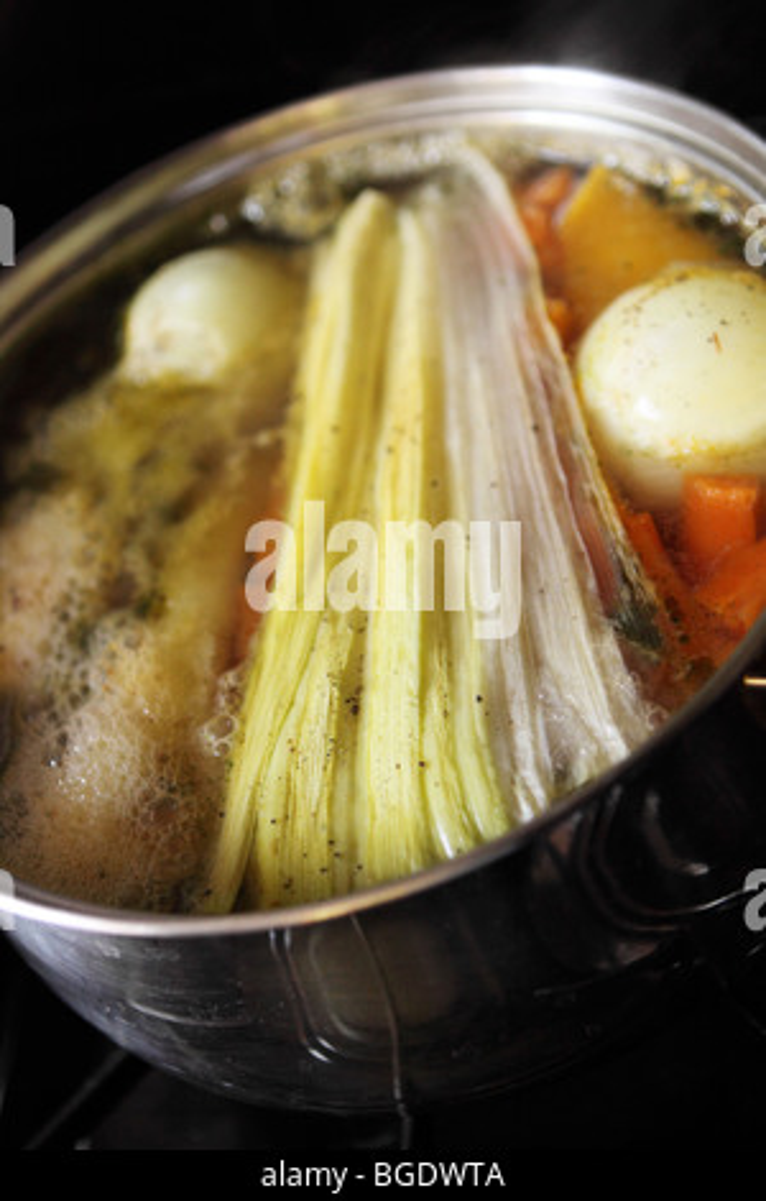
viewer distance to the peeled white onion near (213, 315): 58.3 cm.
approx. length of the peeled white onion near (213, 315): 6.3 cm.
